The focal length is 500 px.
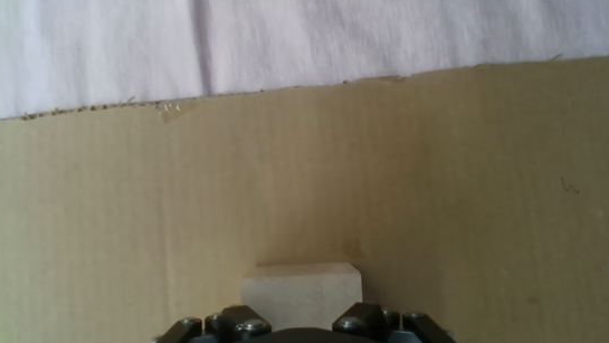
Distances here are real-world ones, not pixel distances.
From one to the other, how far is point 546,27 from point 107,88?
285mm

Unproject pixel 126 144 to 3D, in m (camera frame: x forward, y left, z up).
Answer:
(0.316, 0.110, 0.017)

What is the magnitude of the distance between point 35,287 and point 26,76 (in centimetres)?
13.2

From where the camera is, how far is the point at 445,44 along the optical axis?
325 millimetres

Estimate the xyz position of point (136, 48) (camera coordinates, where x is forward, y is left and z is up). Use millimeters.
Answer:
(326, 107, 79)

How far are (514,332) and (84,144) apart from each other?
0.934ft

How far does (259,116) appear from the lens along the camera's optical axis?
0.317 meters

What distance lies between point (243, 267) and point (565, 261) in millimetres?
195

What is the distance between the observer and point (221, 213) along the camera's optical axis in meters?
0.309

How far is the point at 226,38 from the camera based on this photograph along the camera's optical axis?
0.327m

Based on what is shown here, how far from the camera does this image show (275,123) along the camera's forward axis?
317 mm

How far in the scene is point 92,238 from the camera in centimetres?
30.9

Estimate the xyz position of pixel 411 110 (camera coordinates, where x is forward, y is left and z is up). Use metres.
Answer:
(0.317, -0.068, 0.039)

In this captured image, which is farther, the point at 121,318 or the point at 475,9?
the point at 475,9

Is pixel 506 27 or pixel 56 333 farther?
pixel 506 27

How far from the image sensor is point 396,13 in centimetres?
32.8

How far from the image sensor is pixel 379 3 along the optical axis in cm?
32.9

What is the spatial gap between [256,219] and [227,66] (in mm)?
100

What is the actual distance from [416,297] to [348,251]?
49mm

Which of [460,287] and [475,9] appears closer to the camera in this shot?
[460,287]

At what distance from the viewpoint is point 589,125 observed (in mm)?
314
